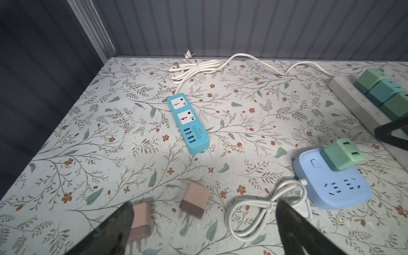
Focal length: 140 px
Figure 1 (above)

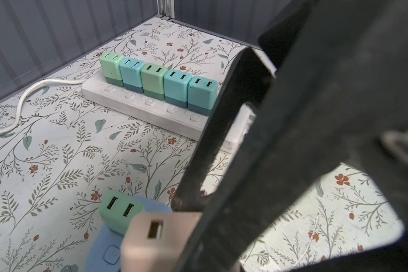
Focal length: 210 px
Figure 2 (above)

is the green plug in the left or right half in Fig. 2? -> left
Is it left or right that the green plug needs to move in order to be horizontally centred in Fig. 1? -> left
